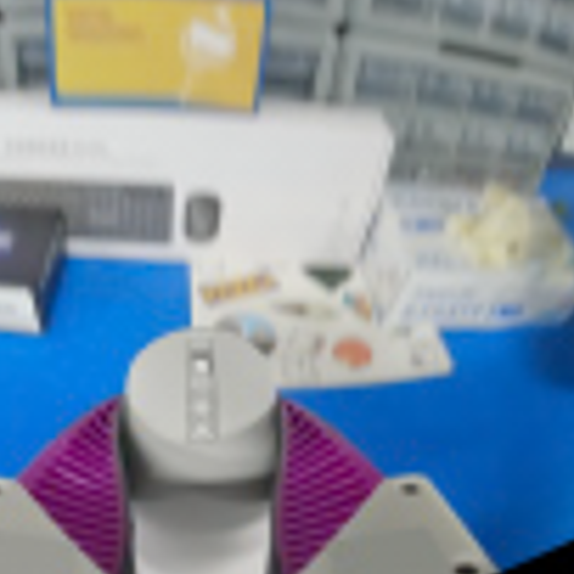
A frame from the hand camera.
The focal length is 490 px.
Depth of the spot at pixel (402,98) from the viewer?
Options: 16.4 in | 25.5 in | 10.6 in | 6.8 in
16.4 in
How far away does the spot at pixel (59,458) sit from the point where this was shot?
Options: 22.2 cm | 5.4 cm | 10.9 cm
10.9 cm
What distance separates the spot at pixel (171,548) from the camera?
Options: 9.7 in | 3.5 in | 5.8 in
5.8 in
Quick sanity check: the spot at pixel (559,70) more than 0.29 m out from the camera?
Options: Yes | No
Yes
